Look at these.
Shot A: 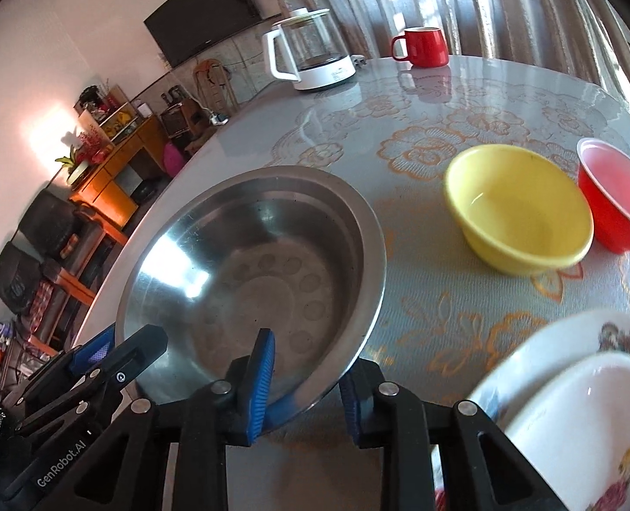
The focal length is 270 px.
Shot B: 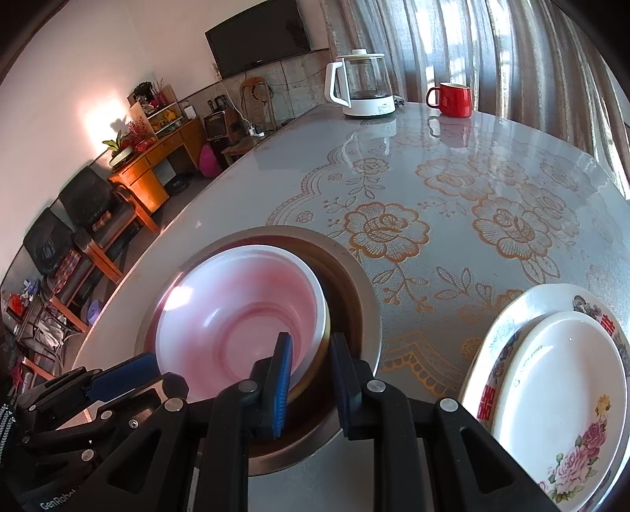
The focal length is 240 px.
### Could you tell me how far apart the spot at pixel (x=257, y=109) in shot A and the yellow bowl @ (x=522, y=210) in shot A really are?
Looks like 20.5 inches.

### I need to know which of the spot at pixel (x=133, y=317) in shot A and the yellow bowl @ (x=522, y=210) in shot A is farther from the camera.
The yellow bowl @ (x=522, y=210) in shot A lies farther out.

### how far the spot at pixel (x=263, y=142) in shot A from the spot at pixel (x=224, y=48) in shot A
Straight line: 74.8 inches.

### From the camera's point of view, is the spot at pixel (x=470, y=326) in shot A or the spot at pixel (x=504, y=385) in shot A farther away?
It's the spot at pixel (x=470, y=326) in shot A.

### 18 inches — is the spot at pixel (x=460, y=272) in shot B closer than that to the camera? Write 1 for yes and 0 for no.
1

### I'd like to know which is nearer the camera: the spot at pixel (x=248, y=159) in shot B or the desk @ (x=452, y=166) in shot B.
I'd say the desk @ (x=452, y=166) in shot B.

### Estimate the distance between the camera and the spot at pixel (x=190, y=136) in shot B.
85.3 inches from the camera.

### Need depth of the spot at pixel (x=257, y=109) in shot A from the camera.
The spot at pixel (x=257, y=109) in shot A sits about 19.7 inches away.

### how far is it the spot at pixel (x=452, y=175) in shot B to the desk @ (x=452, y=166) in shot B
Best guess: 1.2 inches.

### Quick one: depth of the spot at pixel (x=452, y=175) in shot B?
Approximately 10.7 inches.

